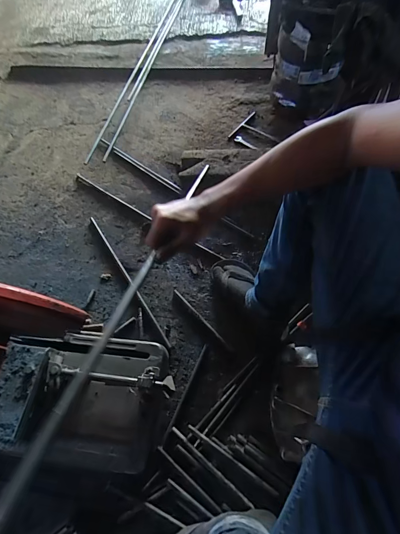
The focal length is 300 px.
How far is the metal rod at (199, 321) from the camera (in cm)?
79.1
